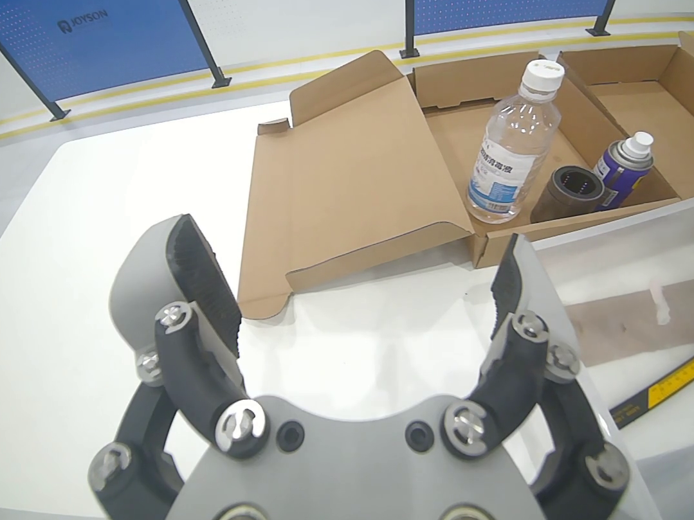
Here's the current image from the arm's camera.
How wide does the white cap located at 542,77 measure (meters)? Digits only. 0.030
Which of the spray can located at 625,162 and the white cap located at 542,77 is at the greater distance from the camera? spray can
